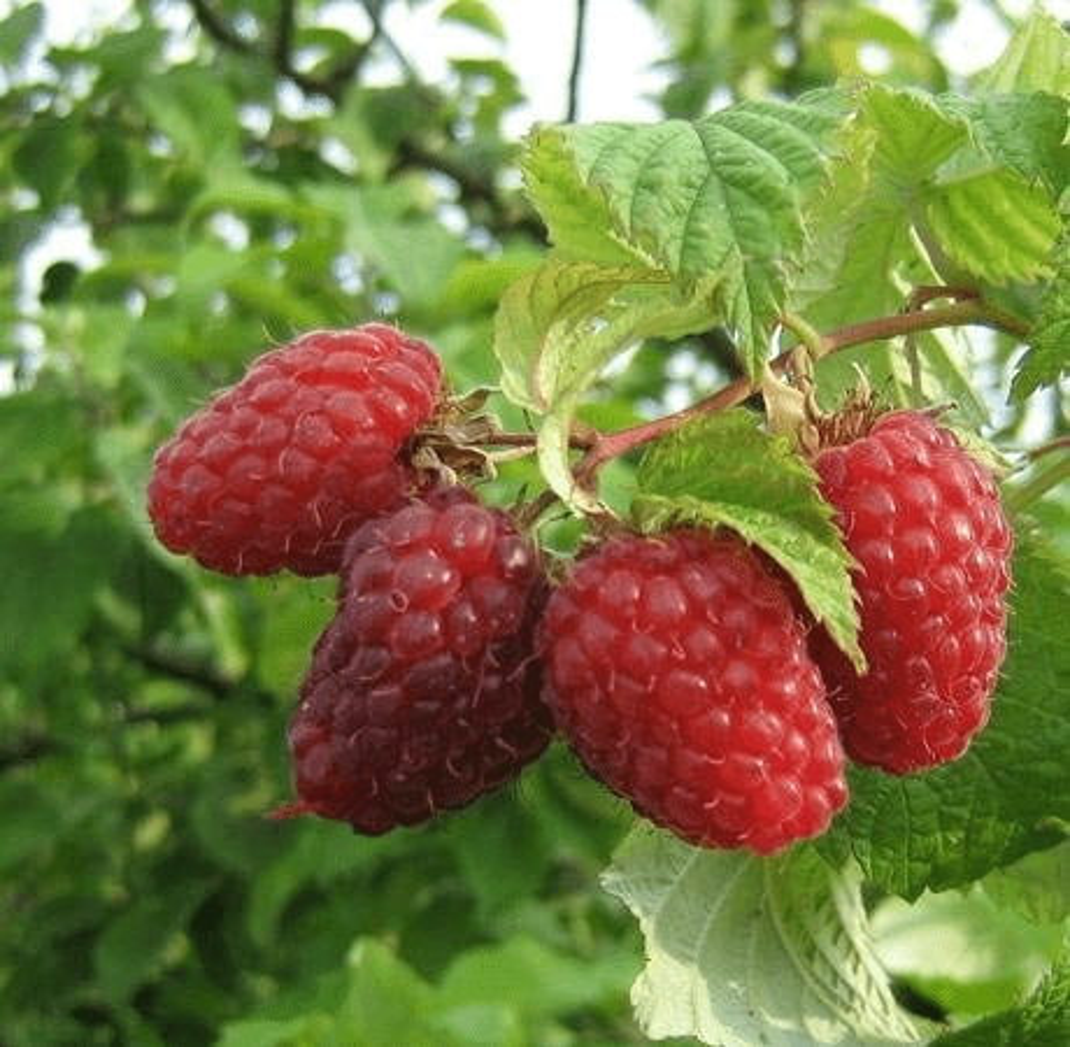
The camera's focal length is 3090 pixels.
Query: What's the depth to the serrated leaf near [687, 201], in mm?
Result: The distance between the camera and the serrated leaf near [687, 201] comes out to 213 mm.
Query: How long is the cluster of raspberries, in mm?
Result: At full length, the cluster of raspberries measures close to 59 mm.
Query: Need depth of the red stem near [780, 364] from the camera. I need it in mm.
Result: The camera is separated from the red stem near [780, 364] by 233 mm.
Query: What is the distance between the camera and the cluster of raspberries, in mm?
Result: The cluster of raspberries has a depth from the camera of 210 mm.
